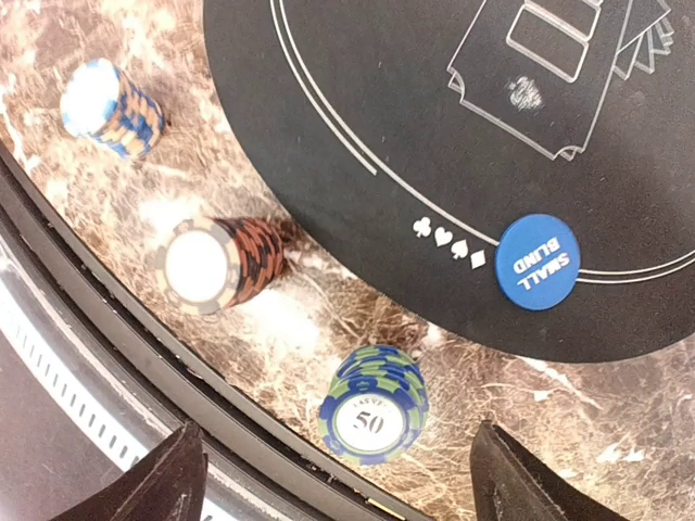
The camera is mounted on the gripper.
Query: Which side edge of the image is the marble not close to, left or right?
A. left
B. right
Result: A
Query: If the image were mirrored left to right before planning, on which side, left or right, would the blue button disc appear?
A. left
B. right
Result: A
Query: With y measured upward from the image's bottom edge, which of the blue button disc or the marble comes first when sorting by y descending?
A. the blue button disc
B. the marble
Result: A
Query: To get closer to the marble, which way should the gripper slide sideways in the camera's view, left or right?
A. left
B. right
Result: B
